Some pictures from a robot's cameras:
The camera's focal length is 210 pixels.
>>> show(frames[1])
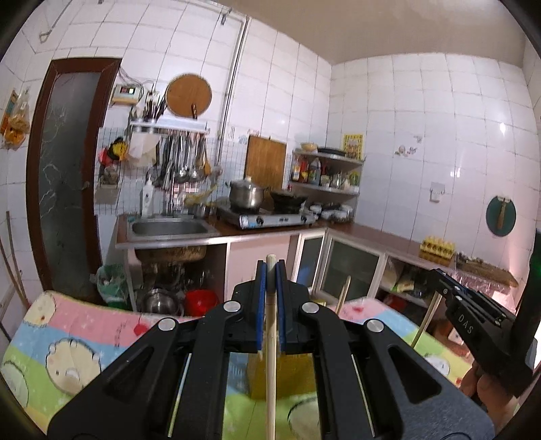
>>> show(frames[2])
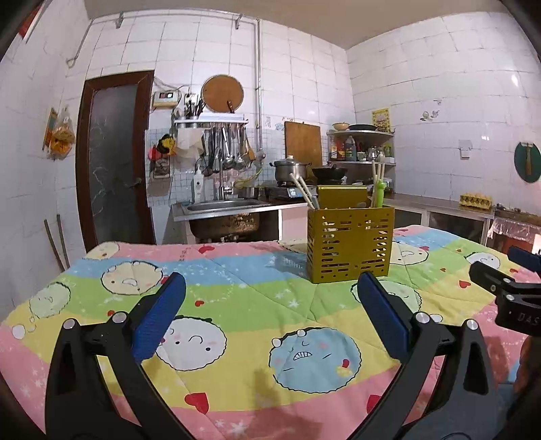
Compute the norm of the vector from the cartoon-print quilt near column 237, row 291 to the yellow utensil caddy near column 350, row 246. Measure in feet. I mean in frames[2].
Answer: 0.7
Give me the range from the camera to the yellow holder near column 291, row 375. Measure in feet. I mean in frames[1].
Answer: 0.8
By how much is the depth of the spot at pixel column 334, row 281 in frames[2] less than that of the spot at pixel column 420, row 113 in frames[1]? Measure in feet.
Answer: 3.6
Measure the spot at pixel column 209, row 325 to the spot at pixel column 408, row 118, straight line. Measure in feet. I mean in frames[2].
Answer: 7.7
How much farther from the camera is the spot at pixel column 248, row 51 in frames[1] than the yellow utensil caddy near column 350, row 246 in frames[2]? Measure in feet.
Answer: 3.7
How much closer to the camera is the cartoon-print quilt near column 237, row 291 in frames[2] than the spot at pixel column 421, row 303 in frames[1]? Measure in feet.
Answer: 2.5
